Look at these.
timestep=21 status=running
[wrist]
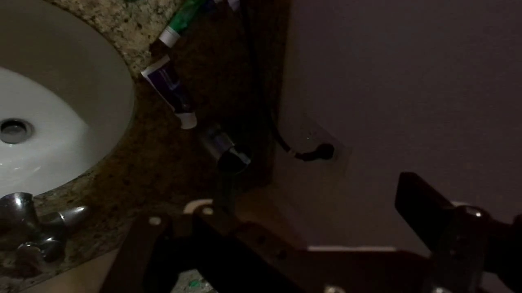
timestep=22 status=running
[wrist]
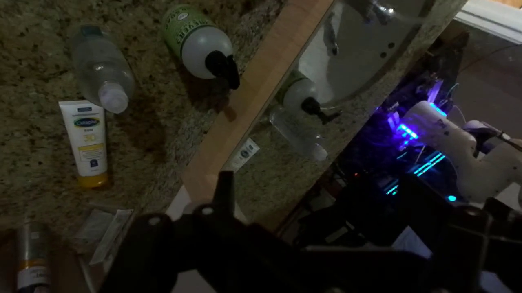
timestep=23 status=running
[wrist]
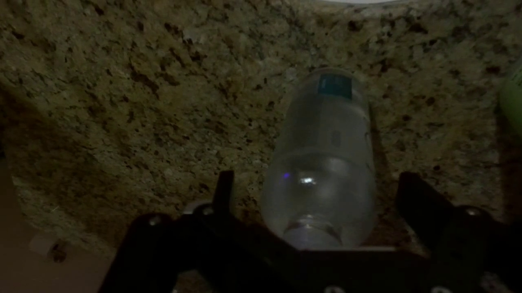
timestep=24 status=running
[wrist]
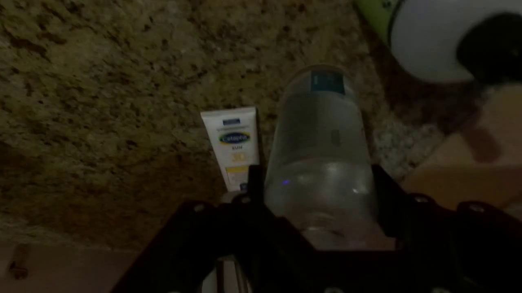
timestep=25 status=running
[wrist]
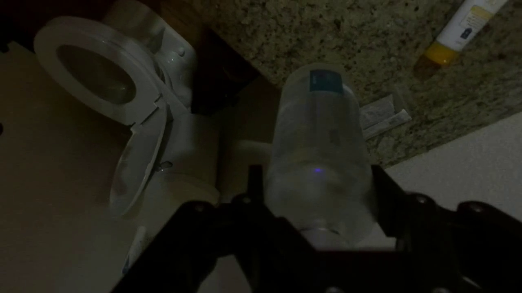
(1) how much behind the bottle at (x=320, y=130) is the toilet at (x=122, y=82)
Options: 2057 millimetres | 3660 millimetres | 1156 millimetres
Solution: 1156 millimetres
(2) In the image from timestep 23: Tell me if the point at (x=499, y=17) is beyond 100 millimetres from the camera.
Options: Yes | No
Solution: Yes
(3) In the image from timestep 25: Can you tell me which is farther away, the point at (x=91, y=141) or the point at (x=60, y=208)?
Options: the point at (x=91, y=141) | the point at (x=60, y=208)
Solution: the point at (x=91, y=141)
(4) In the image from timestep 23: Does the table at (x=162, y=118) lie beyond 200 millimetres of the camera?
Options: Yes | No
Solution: Yes
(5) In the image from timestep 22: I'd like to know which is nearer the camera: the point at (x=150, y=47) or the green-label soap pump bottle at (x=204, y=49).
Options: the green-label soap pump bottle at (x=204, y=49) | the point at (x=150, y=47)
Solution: the green-label soap pump bottle at (x=204, y=49)
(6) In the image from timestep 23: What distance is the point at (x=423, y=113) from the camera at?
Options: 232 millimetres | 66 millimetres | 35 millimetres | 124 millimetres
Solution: 232 millimetres
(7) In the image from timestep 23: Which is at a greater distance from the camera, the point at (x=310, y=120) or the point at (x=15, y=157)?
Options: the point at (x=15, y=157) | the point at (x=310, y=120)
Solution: the point at (x=15, y=157)
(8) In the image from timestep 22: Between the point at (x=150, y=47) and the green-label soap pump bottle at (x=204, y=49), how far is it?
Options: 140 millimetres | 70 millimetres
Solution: 140 millimetres
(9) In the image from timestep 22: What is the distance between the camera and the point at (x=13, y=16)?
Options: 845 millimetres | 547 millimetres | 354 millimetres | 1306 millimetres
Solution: 354 millimetres
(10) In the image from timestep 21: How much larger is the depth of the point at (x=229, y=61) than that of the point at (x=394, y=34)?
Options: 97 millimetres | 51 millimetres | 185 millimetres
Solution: 185 millimetres
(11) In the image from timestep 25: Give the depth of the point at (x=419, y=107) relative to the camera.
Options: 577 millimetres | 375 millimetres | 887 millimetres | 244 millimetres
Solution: 577 millimetres
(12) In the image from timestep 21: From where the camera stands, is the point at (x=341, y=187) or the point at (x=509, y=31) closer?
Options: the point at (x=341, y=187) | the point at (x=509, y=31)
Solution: the point at (x=509, y=31)
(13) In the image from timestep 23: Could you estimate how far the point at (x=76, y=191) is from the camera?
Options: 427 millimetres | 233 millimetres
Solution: 427 millimetres
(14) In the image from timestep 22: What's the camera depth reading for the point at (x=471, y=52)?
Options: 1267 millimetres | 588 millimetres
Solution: 1267 millimetres
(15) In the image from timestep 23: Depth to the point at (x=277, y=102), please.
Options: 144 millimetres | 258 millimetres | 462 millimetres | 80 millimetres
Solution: 258 millimetres
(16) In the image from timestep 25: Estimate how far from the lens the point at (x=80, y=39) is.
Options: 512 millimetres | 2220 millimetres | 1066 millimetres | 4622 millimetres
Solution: 1066 millimetres
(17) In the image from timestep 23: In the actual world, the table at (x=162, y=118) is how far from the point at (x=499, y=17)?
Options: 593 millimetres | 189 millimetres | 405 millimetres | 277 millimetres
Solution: 277 millimetres
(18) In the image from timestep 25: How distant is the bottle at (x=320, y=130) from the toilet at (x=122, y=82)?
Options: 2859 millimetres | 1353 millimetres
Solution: 1353 millimetres
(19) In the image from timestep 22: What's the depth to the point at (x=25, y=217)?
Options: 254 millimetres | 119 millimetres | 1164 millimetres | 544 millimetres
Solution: 544 millimetres
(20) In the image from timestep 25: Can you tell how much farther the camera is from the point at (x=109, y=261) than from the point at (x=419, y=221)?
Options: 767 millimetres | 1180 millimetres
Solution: 1180 millimetres
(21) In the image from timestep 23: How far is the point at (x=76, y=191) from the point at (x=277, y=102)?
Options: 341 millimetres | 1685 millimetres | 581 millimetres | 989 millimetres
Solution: 341 millimetres
